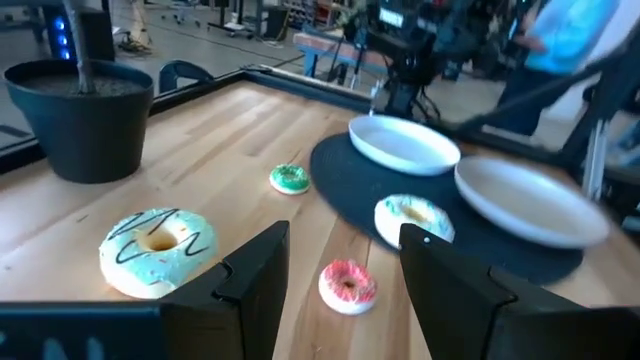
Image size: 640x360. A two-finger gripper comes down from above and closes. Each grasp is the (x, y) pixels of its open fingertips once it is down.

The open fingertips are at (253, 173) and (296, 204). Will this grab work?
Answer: No

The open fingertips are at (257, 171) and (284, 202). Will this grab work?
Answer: No

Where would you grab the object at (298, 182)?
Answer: [[255, 187], [318, 178]]

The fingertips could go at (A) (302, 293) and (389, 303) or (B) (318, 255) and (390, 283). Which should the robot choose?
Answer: A

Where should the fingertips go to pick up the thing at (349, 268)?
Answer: [[308, 274], [386, 306]]

